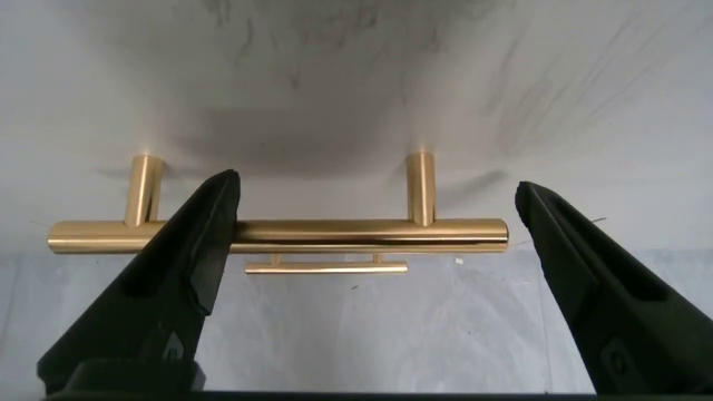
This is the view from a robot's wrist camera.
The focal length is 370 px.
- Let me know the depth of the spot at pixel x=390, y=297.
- 55.7 cm
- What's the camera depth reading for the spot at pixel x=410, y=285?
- 56.2 cm
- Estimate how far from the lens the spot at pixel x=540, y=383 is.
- 53.4 cm
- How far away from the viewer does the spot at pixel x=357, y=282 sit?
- 55.9 cm
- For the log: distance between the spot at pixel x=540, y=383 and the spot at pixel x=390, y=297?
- 25.4 cm
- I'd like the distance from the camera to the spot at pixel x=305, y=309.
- 54.8 cm
